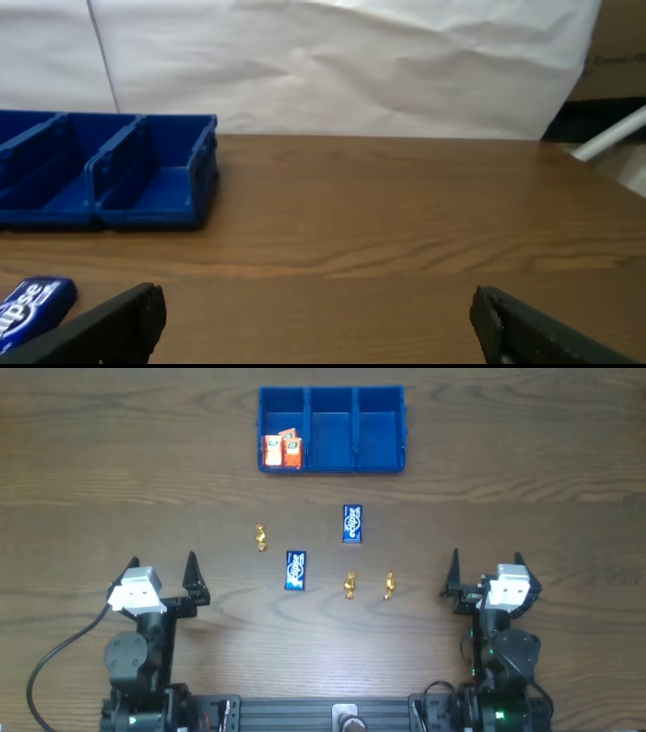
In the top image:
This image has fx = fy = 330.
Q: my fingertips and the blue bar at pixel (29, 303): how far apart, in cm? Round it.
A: 26 centimeters
